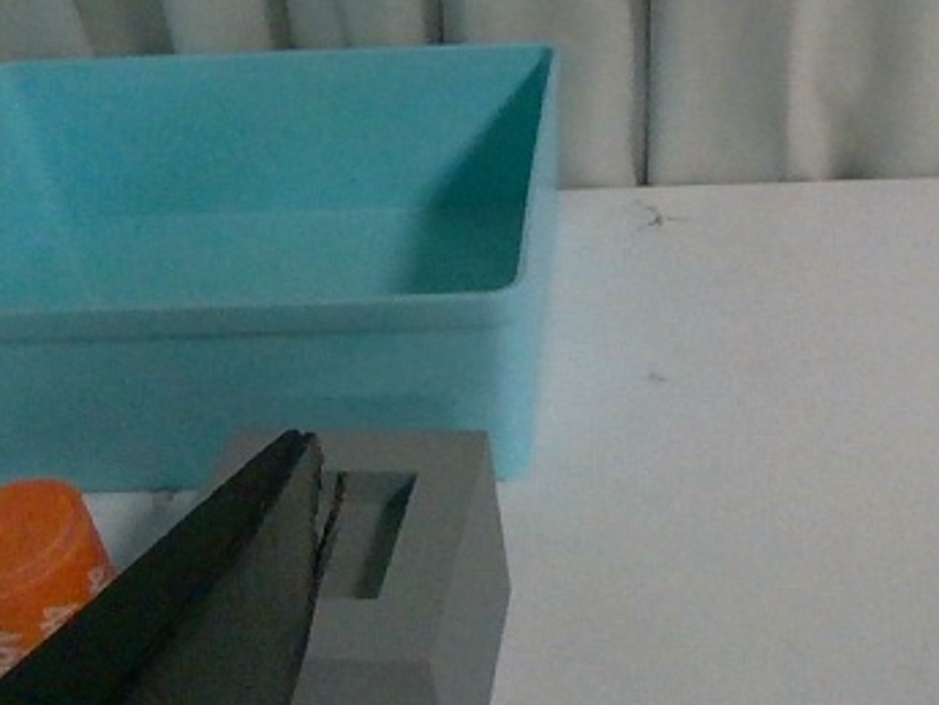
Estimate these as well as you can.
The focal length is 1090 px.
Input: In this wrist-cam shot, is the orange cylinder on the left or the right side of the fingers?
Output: left
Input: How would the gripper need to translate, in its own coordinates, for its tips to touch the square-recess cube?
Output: 7.0 cm left; 18.3 cm down; 12.0 cm forward
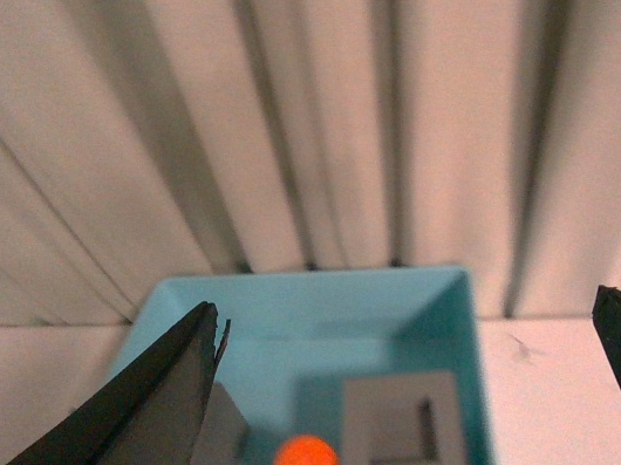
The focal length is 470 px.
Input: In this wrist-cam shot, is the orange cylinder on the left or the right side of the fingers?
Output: left
